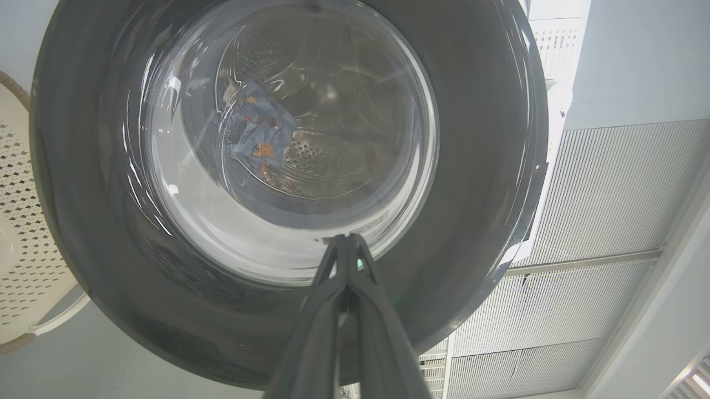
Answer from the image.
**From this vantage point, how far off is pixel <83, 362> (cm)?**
~43.5 centimeters

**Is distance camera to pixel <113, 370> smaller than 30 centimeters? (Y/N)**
N

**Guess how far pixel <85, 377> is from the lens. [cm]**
~43.4 centimeters

